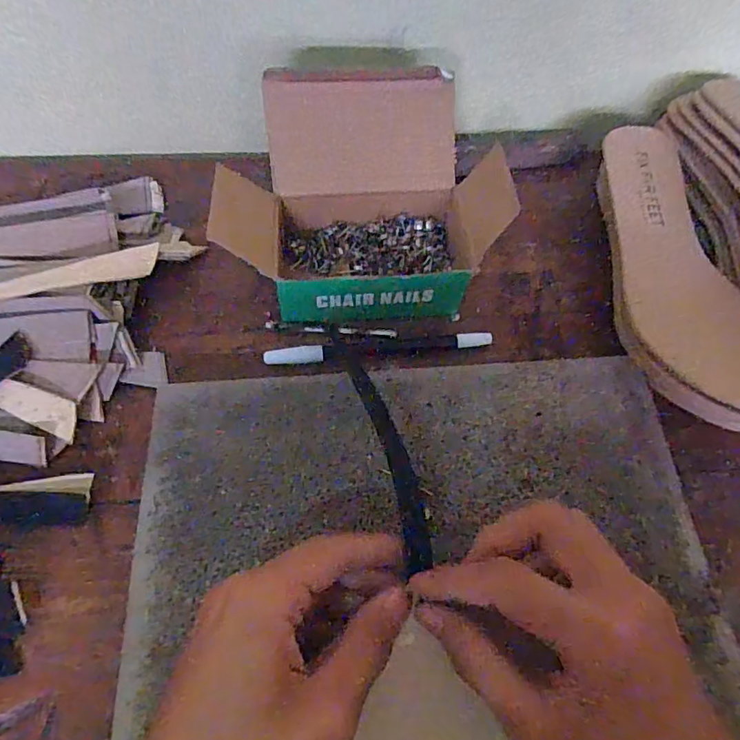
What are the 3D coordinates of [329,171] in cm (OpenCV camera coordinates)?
(-2.7, -13.0, 34.1)

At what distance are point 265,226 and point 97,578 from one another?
215mm

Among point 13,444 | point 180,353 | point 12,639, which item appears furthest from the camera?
point 180,353

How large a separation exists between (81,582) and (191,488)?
0.236 ft

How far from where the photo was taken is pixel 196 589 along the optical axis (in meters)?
0.25

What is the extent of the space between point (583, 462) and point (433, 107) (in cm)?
23.3

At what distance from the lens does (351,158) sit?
1.116 feet

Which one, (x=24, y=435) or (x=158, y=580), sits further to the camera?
(x=24, y=435)

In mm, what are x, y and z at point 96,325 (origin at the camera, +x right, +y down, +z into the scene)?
(-162, -26, 308)

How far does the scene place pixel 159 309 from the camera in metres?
0.33

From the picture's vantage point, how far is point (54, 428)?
28.9cm

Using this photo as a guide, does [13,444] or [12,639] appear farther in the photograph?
[13,444]

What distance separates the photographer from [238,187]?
307 mm

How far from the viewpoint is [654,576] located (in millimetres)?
265

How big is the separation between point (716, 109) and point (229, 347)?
0.36 metres

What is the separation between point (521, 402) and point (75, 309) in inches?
10.63

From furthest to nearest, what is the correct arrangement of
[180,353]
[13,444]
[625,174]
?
[625,174] > [180,353] > [13,444]

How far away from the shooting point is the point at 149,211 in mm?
378

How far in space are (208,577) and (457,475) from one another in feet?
0.46

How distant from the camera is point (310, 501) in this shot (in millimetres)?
277

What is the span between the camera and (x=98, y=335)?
1.010 feet

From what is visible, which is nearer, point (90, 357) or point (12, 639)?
point (12, 639)

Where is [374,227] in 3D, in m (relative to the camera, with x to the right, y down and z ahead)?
(0.003, -0.098, 0.359)
